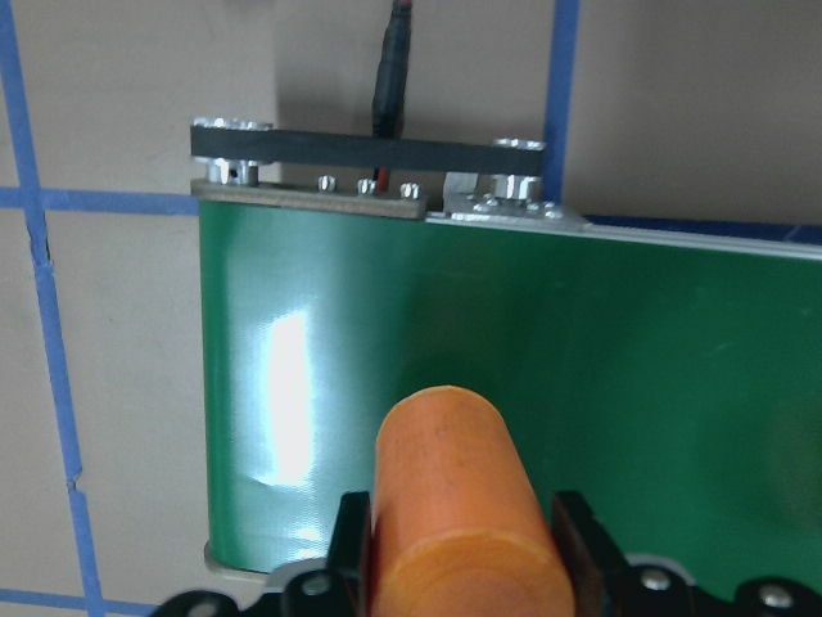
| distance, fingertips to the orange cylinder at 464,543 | 3 cm |
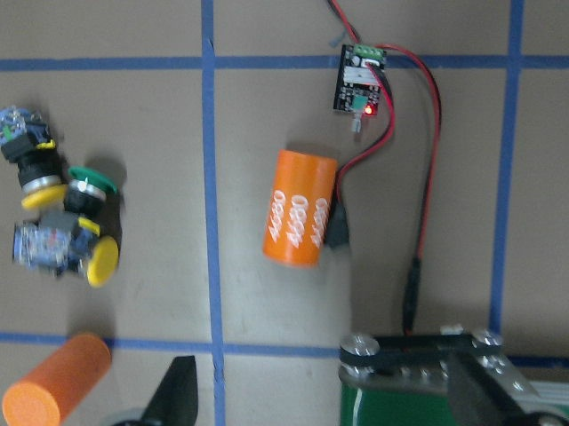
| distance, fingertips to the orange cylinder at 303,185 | 17 cm |
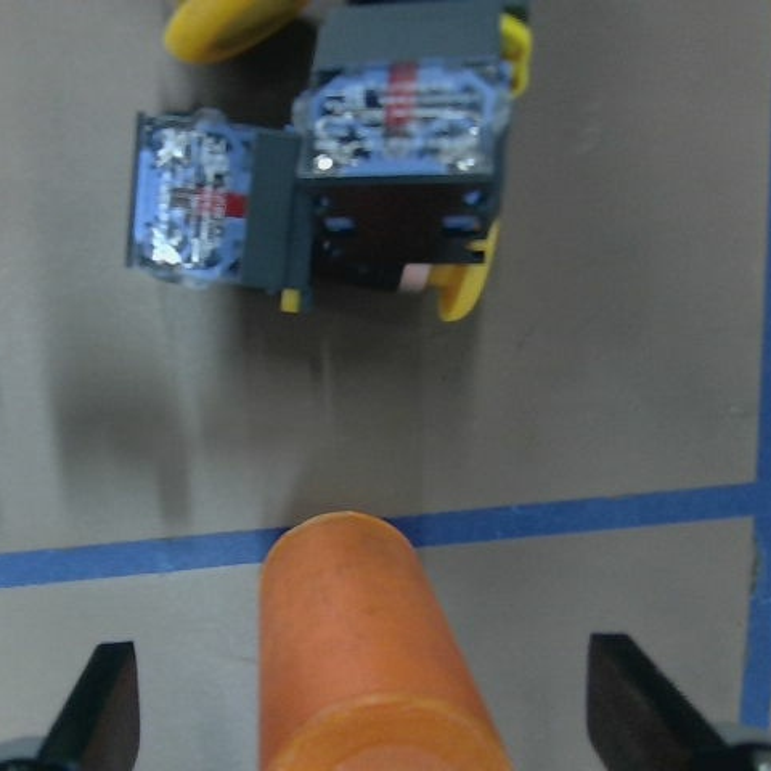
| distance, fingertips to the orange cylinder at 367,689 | 3 cm |
